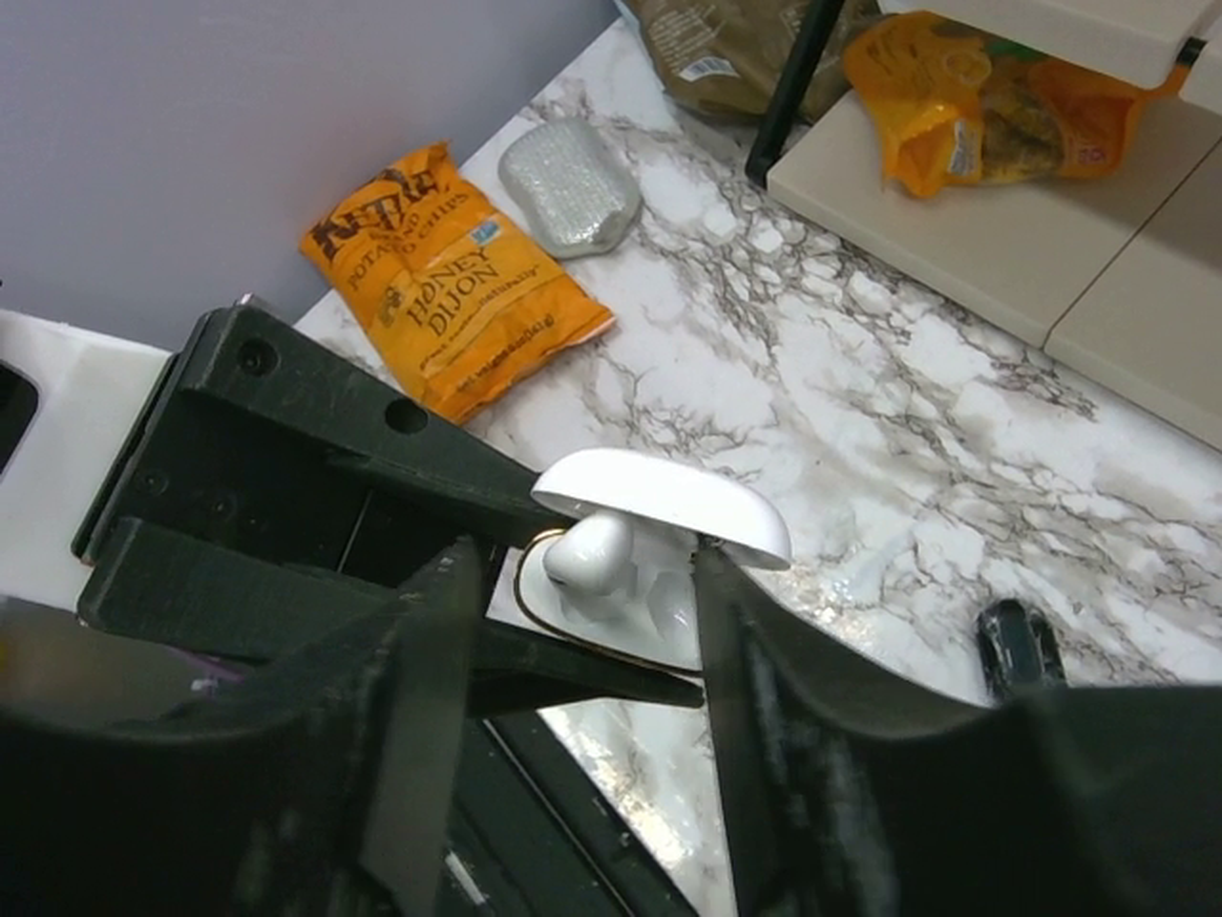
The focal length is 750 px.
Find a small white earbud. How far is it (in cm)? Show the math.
Position in the image: (592, 554)
Endpoints: (578, 588), (601, 511)
Size in the image = sqrt((601 - 578)^2 + (588 - 511)^2) = 80 px
Physical size ≈ 1.5 cm
Depth = focal length * physical size / size in the image = 750 * 1.5 / 80 = 14.1 cm
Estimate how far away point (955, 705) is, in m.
0.070
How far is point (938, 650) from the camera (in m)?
0.436
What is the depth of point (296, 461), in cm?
17.4
